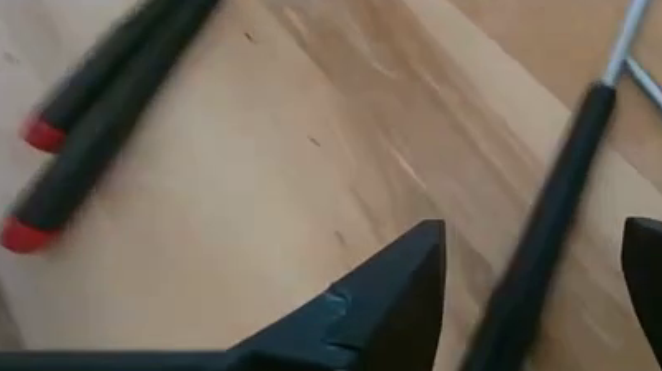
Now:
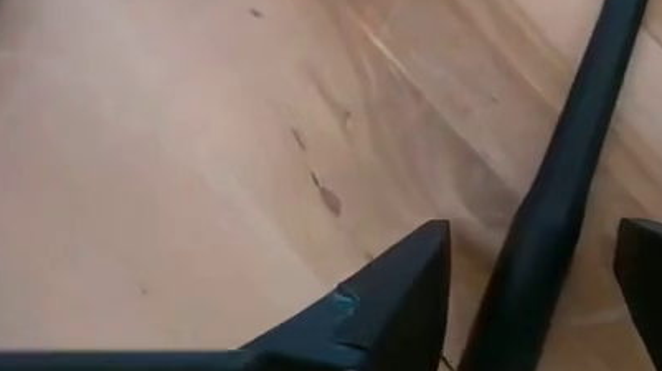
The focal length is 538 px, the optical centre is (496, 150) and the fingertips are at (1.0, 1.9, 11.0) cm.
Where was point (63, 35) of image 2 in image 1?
[178, 160]
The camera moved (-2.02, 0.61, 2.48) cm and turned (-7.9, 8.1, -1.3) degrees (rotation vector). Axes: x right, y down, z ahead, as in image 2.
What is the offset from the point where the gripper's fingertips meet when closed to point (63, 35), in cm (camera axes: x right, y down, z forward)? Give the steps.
In image 1: (178, 160)
Lens distortion: small
With the camera's turn undone = (178, 160) rotated by (7.9, -8.1, 1.3) degrees = (62, 74)
Parallax in y = 74 − 35 = 39 px
Pixels from centre = 74 − 150 = -76 px
Depth = (focal length × move down − pixels from centre × move ahead) / parallax = (538 × 0.61 − (-76) × 2.48) / 39 = (328.18 − (-188.48)) / 39 = 516.66 / 39 = 13.2 cm
Right of the camera ≈ -10.8 cm
Down from the camera ≈ -2.9 cm
From the fingertips = (right, down, depth) − fingertips = (-10.8, -2.9, 13.2) − (1.0, 1.9, 11.0) = (-11.8, -4.8, 2.2) cm
Would closing now pinch that exact spot? no
